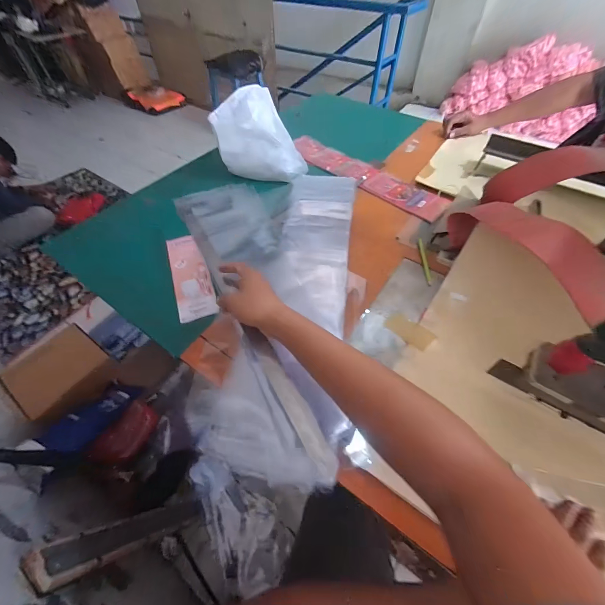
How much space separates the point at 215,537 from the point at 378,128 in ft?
5.697

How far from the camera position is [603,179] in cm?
67.3

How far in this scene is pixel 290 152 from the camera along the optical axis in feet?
2.625

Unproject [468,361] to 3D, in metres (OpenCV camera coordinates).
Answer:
(0.270, 0.095, 0.465)

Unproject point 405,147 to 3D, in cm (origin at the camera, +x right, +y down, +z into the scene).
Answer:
(34.3, -51.6, 95.0)

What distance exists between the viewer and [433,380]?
0.460 meters

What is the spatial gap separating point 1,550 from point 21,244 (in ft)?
6.379

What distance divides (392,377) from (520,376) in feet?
0.826

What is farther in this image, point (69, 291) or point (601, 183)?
point (69, 291)

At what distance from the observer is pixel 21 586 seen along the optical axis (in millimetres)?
488

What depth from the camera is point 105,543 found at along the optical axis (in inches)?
27.25

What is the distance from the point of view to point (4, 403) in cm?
84.4

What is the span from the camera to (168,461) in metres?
1.130

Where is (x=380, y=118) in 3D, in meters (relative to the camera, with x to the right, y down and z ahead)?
(0.346, -0.815, 1.267)

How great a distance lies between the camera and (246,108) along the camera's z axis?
29.31 inches

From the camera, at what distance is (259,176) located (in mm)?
807

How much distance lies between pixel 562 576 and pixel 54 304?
6.961 ft

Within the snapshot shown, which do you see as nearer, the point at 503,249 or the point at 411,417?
the point at 411,417

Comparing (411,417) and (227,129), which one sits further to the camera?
(227,129)

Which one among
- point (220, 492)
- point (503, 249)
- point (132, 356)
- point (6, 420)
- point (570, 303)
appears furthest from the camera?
point (132, 356)

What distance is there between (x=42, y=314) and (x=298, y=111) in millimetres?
1699

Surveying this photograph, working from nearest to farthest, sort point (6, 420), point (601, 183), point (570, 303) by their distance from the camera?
point (570, 303) → point (601, 183) → point (6, 420)

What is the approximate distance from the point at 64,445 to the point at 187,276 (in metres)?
0.612
